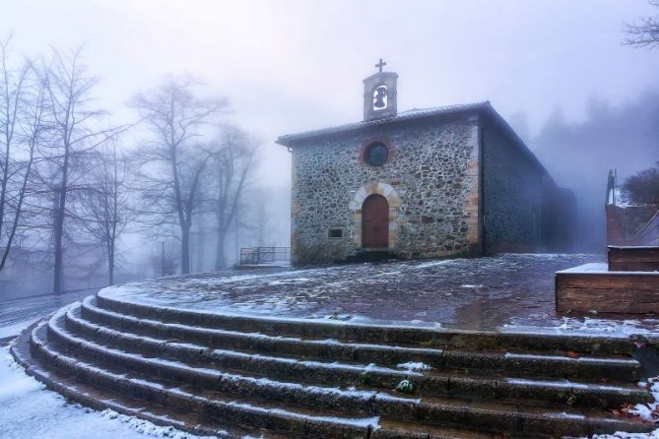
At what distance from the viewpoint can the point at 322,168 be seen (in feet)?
48.7

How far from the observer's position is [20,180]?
14641 mm

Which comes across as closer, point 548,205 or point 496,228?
point 496,228

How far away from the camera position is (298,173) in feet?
50.4

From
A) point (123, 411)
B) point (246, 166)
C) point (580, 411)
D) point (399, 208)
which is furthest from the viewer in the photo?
point (246, 166)

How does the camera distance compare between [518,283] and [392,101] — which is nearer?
[518,283]

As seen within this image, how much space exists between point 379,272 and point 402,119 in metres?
5.32

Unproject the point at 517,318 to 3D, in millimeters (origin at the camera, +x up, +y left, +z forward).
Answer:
(-1051, -1998, 4324)

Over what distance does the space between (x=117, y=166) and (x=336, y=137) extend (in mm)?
12334

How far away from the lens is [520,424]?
114 inches

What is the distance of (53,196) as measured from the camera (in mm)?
15930

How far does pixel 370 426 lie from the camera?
3051mm

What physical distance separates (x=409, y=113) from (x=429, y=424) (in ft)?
40.1

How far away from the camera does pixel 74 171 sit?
16.5m

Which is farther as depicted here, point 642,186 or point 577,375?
point 642,186

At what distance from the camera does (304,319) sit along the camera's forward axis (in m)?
4.52

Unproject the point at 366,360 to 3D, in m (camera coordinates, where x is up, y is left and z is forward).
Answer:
(-1.33, -0.35, 3.84)

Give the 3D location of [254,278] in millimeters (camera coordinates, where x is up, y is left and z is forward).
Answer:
(-1478, 1888, 10266)

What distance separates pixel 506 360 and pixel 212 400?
2.58 m

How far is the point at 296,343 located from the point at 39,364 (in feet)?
12.4

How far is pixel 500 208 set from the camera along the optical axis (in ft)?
46.9

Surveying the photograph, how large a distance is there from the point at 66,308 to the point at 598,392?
9086 mm

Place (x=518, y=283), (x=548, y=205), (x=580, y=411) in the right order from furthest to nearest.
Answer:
(x=548, y=205), (x=518, y=283), (x=580, y=411)
